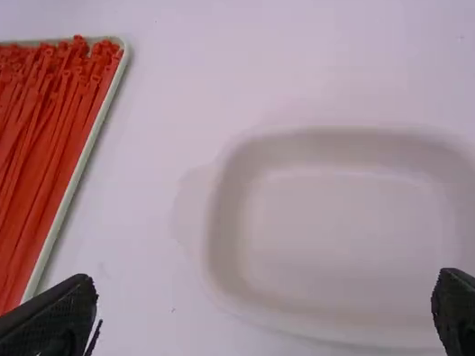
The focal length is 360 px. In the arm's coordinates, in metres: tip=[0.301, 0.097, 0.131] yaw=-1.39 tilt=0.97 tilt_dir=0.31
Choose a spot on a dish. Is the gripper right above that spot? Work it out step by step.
Dish: pixel (344, 229)
Going straight down, the gripper lands at: (309, 326)
Error right in the picture ≈ 0.028 m
Error up in the picture ≈ 0.068 m
Picture right, in the arm's axes = (cos(yaw), sin(yaw)) = (cos(-1.39), sin(-1.39)) = (0.180, -0.984)
Picture up, in the arm's axes = (-sin(yaw), cos(yaw)) = (0.984, 0.180)
Move = error right * picture right + error up * picture up = 0.028 * (0.180, -0.984) + 0.068 * (0.984, 0.180) = (0.072, -0.015) m
New position = tip + move = (0.301, 0.097) + (0.072, -0.015) = (0.373, 0.082) m
Length of the move = sqrt(0.072^2 + (-0.015)^2) = 0.074 m
Lined up (within 0.02 m)? 0.074 >= 0.02, so no
